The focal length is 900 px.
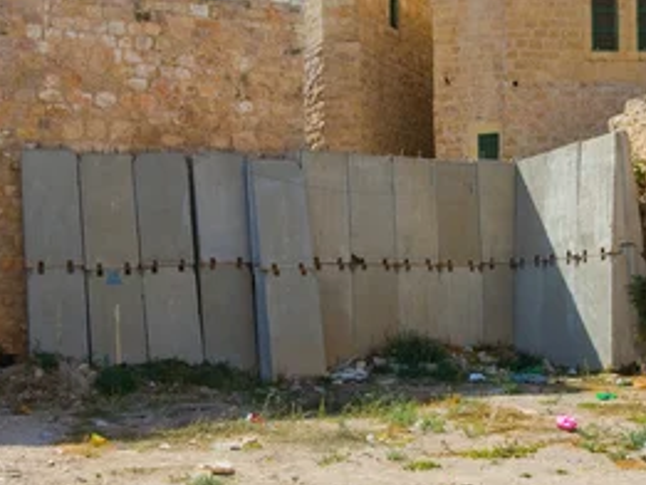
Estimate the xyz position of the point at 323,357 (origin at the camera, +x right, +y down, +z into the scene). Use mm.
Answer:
(-11, 1484, 11533)

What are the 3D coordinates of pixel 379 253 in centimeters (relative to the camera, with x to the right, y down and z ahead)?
(77, 16, 1247)

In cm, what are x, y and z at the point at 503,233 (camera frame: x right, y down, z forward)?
(259, -12, 1325)

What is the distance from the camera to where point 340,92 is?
1711 cm

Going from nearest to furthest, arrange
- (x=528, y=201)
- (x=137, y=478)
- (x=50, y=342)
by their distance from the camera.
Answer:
(x=137, y=478) → (x=50, y=342) → (x=528, y=201)

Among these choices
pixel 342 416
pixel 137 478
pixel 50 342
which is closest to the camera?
pixel 137 478

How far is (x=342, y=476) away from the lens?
628 cm

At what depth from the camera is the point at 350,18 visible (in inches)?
679

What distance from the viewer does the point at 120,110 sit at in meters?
13.3

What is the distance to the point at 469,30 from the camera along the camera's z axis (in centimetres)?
1695

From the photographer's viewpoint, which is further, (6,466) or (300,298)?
(300,298)

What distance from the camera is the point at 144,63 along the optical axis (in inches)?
533

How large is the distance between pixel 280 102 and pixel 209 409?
6.49 meters

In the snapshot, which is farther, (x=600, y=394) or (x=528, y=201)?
(x=528, y=201)

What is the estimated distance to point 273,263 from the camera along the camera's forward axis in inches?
453

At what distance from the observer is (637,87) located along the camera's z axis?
1719cm

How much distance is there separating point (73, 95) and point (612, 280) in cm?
788

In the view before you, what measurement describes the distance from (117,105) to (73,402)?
16.9ft

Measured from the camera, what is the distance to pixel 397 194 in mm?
12760

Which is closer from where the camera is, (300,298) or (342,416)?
(342,416)

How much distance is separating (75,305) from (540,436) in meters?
6.16

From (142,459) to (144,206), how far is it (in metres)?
5.34

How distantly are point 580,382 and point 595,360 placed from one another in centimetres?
67
